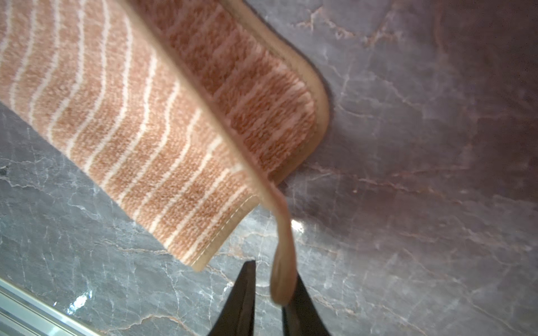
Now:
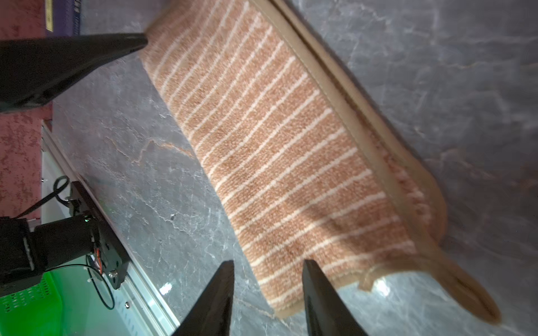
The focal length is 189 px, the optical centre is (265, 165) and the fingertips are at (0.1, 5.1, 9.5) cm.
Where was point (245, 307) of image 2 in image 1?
[138, 255]
